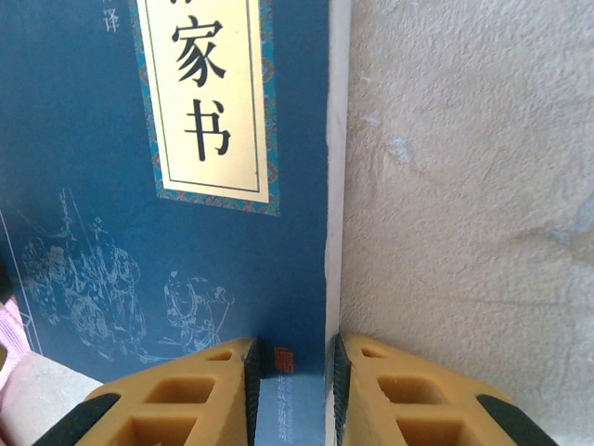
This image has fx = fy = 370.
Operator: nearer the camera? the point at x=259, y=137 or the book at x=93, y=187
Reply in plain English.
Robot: Between the point at x=259, y=137 and the book at x=93, y=187, the one closer to the camera is the point at x=259, y=137.
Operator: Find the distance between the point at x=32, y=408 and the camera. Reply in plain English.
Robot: Relative to the camera, the point at x=32, y=408 sits at a depth of 19.6 cm.
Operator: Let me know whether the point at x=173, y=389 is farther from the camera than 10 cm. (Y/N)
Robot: N.
